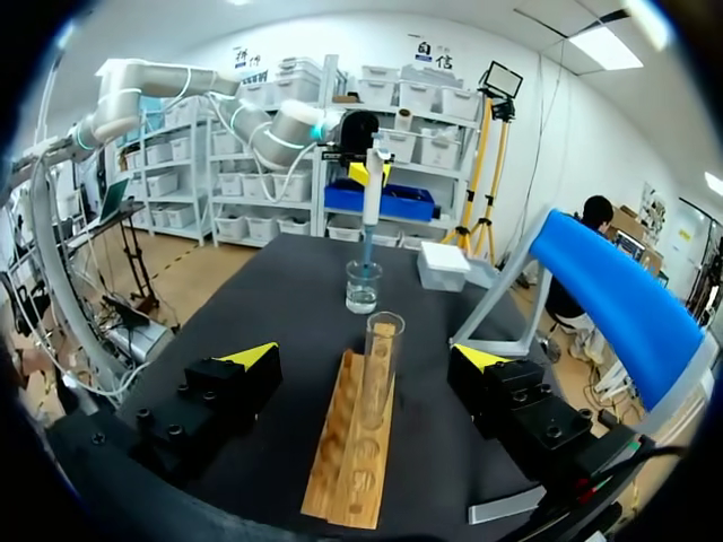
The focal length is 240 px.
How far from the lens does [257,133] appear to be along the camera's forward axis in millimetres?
479

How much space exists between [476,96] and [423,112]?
0.440 metres

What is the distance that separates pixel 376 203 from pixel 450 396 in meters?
0.310

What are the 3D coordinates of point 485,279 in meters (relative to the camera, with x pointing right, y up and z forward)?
(0.299, -0.039, 0.547)

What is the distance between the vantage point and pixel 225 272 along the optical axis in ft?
5.972

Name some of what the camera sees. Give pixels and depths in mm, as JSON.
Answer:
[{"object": "tube", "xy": [382, 353], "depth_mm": 129}]

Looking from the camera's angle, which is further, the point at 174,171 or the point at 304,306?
the point at 174,171

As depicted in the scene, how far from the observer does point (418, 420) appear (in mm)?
254

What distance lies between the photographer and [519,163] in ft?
6.191

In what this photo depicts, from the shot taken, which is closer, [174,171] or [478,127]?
[478,127]

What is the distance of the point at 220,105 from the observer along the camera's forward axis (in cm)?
50.7

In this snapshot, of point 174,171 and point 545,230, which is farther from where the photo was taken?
point 174,171

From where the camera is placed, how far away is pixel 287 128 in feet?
1.458

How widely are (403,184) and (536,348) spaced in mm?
2084

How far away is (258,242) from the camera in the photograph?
2.125m

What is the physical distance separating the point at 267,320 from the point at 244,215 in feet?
7.399

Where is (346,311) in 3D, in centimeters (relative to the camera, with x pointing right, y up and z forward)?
(-3.7, -8.9, 44.4)

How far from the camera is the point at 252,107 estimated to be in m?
0.503
